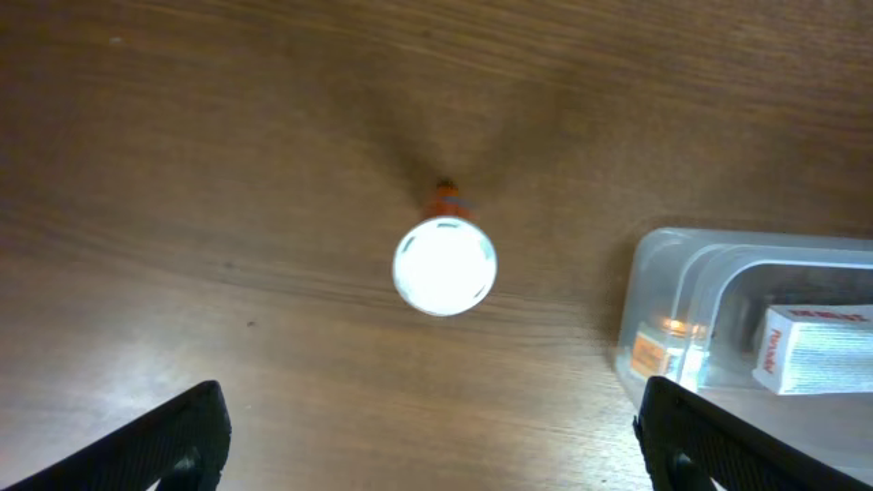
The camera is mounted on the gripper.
Is the white cap small enough across to fit a 7 cm opening?
[1] No [2] Yes
=> 2
